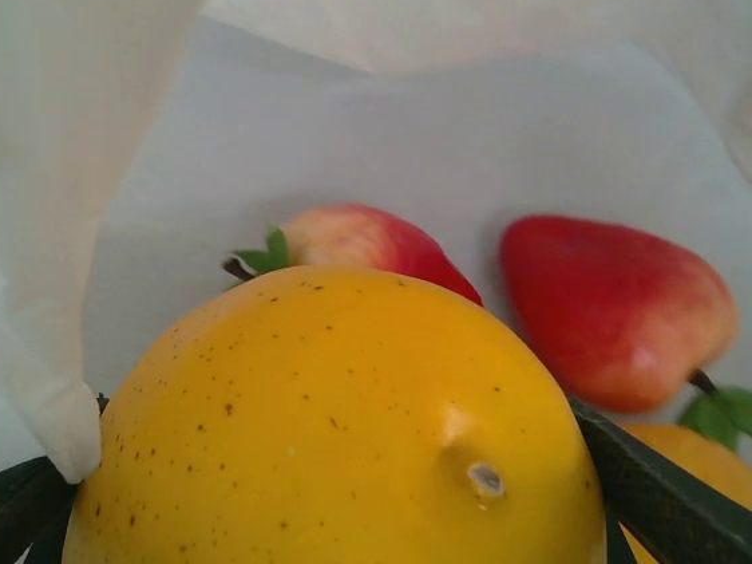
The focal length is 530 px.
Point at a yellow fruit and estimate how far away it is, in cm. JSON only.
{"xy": [333, 415], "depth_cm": 6.3}
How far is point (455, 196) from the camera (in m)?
0.213
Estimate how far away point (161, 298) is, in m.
0.182
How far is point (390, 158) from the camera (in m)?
0.217
